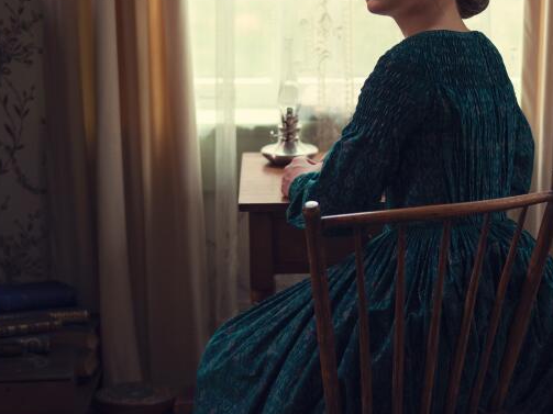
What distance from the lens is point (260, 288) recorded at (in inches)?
116

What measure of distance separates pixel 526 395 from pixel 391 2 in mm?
784

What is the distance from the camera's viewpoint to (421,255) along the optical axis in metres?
2.53

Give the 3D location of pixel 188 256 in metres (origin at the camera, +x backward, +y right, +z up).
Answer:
(-3.41, -0.21, -0.12)

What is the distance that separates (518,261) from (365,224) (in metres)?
0.46

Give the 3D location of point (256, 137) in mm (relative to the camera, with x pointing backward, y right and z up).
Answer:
(-3463, -48, 170)

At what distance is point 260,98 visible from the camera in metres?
3.43

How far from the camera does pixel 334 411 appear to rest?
240 cm

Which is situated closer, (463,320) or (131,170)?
(463,320)

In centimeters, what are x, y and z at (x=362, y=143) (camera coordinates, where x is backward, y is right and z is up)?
(-246, 15, 11)

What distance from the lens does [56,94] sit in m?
3.35

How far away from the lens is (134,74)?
3321mm

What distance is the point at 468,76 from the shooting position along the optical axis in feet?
8.17

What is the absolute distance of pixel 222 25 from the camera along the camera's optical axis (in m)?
3.33

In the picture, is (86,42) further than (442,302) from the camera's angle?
Yes

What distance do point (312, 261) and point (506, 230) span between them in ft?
1.67

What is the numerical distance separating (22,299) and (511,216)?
1.15m

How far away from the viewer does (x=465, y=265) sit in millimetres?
2541

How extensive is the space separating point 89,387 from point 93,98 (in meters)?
0.68

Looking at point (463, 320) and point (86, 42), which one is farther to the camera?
point (86, 42)

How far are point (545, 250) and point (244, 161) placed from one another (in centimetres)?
105
